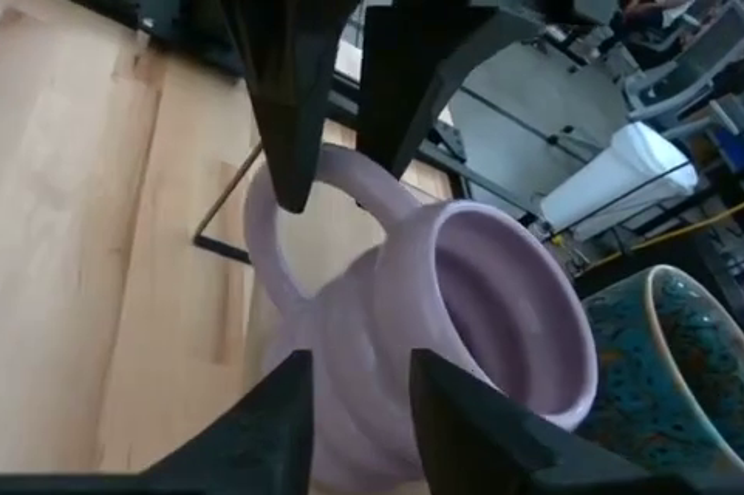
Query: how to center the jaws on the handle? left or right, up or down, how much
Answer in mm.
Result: Left 1 millimetre, then up 31 millimetres.
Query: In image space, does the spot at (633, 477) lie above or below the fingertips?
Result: The spot at (633, 477) appears below the fingertips in the picture.
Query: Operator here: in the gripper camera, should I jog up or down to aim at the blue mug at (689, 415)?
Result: Down.
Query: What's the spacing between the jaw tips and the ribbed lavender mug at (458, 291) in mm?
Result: 96 millimetres.
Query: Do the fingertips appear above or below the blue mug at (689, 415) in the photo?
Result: The fingertips appear above the blue mug at (689, 415) in the photo.
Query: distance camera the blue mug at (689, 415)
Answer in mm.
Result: 178 millimetres.
